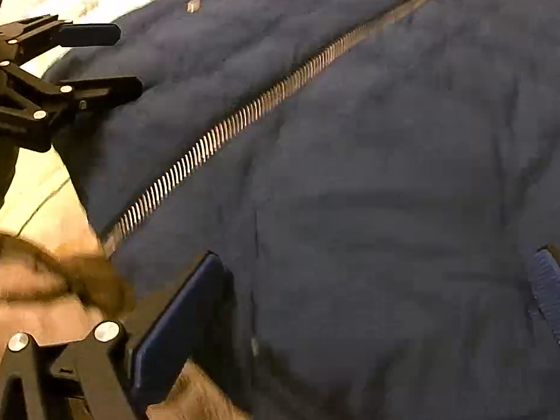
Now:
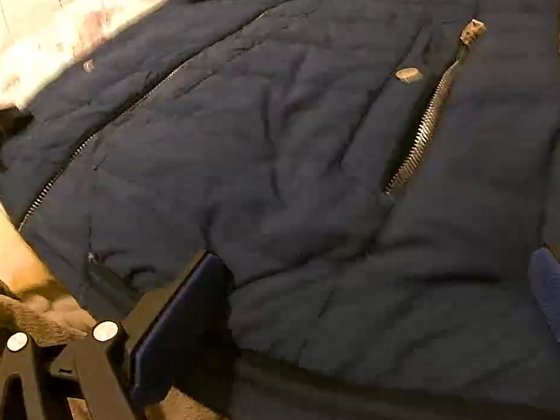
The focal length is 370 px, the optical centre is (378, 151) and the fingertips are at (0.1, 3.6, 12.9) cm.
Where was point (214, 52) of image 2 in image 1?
[397, 43]
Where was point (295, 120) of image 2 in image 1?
[538, 193]
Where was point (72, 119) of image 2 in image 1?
[192, 97]
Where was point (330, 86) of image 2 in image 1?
out of view
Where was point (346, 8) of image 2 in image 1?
[534, 17]
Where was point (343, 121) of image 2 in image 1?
out of view
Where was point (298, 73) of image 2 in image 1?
[516, 112]
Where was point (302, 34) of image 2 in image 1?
[500, 45]
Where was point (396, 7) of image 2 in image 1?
out of view
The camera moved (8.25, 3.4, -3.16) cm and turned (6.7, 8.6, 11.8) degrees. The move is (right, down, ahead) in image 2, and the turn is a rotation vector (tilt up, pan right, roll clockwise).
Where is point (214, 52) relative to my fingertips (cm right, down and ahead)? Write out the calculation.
Match in image 1: (397, 43)
Lens distortion: too large to triangulate
Estimated depth ~ 24.8 cm
Right of the camera ~ -12.1 cm
Down from the camera ~ -7.3 cm
From the fingertips = (right, down, depth) - fingertips = (-12.1, -7.3, 24.8) - (0.1, 3.6, 12.9) = (-12.2, -10.9, 11.9) cm
Between the fingers? no
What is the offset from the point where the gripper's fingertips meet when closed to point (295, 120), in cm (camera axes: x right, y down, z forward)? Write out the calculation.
Match in image 1: (538, 193)
Lens distortion: large, but it has little effect on this depth
Corrected for the turn = (538, 193) rotated by (-6.7, -8.6, -11.8) degrees = (487, 207)
Parallax in x = 487 - 295 = 192 px
Pixels from centre = 487 - 378 = 109 px
Depth = (focal length * move right - pixels from centre * move ahead) / parallax = (370 * 8.25 - 109 * (-3.16)) / 192 = (3052.5 - (-344.44)) / 192 = 3396.94 / 192 = 17.7 cm
Right of the camera = (x - centre x) * depth / focal length = (295 - 378) * 17.7 / 370 = -4.0 cm
Down from the camera = (y - centre y) * depth / focal length = (120 - 151) * 17.7 / 370 = -1.5 cm
From the fingertips = (right, down, depth) - fingertips = (-4.0, -1.5, 17.7) - (0.1, 3.6, 12.9) = (-4.1, -5.1, 4.8) cm
Between the fingers? no
